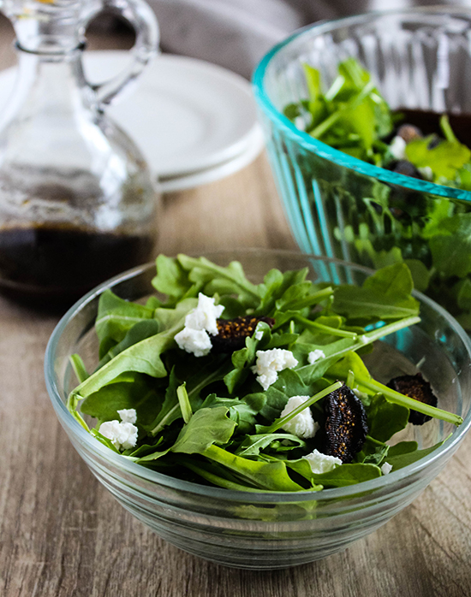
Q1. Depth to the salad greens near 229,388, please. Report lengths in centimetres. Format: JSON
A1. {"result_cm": 33}

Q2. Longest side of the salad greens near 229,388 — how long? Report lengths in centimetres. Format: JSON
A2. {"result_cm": 13}

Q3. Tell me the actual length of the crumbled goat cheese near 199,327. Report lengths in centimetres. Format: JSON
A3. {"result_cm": 2}

